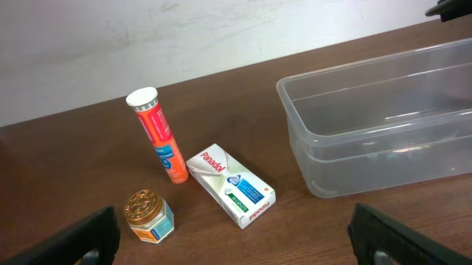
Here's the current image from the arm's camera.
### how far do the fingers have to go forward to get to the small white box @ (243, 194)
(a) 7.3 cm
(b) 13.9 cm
(b) 13.9 cm

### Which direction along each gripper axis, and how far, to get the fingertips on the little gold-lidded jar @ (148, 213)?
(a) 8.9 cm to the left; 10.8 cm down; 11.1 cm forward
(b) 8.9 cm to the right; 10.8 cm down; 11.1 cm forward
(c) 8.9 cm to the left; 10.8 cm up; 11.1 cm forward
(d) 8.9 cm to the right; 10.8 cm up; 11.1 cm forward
(a) 8.9 cm to the left; 10.8 cm down; 11.1 cm forward

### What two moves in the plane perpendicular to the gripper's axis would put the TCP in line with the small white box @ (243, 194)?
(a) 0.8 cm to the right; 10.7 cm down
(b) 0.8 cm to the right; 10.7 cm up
(a) 0.8 cm to the right; 10.7 cm down

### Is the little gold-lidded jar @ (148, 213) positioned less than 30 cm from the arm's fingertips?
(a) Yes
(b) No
(a) Yes

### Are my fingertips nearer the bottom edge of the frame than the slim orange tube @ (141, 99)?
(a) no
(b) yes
(b) yes

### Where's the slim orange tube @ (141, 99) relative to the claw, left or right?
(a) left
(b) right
(a) left

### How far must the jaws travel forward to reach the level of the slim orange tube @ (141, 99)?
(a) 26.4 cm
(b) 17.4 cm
(b) 17.4 cm

